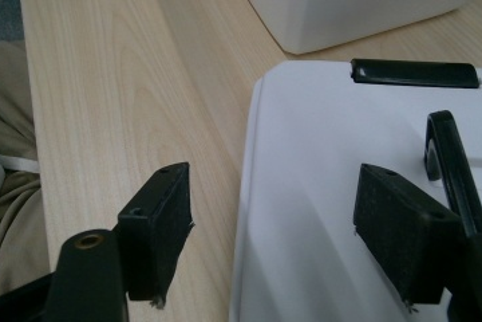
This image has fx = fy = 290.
What's your best estimate of how long the black latch at pixel <414, 73> is? (Unit: cm) No need to be exact. Write numbers in words.
seven centimetres

which of the black latch at pixel <414, 73> and the black handle at pixel <453, 167> does the camera see from farther away
the black latch

